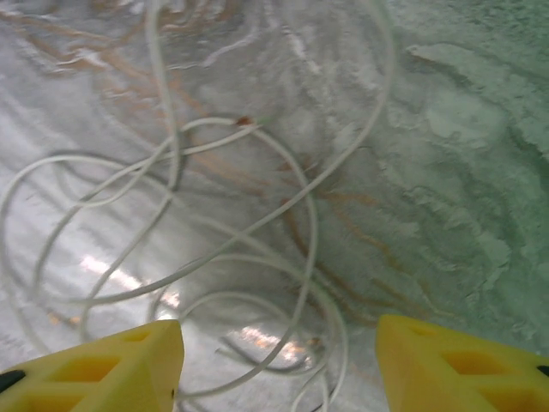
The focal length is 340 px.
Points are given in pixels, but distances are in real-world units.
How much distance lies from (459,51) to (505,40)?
0.014 metres

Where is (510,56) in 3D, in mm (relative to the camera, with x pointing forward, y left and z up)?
(100, -71, 45)

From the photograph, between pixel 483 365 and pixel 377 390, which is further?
pixel 377 390

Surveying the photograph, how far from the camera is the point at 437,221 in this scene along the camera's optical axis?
0.350 feet

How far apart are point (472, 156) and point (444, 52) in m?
0.033

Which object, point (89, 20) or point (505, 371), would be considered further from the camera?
point (89, 20)

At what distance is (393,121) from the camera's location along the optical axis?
0.104 m

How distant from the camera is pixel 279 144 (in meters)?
0.107

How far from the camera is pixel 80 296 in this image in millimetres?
117

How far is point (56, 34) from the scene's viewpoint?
0.107 m

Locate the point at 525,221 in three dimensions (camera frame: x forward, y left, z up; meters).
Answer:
(0.105, -0.079, -0.005)

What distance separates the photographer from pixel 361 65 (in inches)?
4.04

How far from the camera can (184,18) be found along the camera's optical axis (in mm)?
104

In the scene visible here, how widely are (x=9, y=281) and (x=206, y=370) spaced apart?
77 mm

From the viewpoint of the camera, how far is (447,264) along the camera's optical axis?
0.108 m

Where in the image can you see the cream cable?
[313,232]
